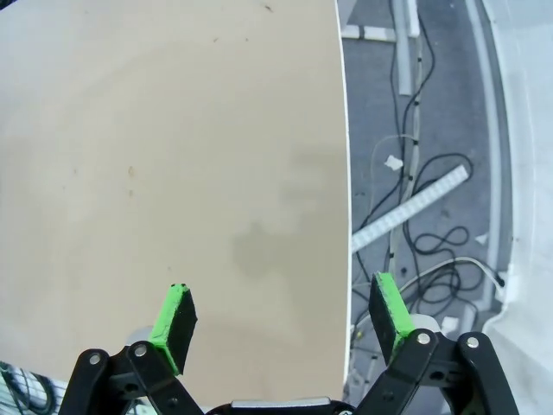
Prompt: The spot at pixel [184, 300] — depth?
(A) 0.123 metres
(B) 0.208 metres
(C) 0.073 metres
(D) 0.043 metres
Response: A

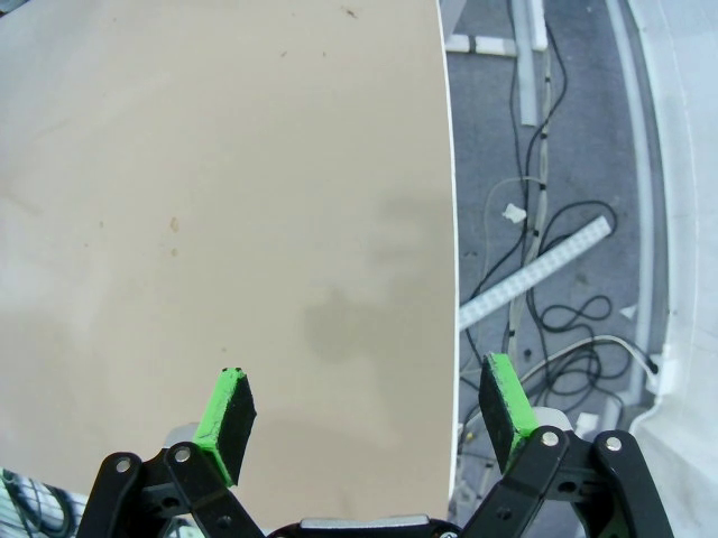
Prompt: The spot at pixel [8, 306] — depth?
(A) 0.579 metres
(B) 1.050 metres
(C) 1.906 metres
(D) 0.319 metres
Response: D

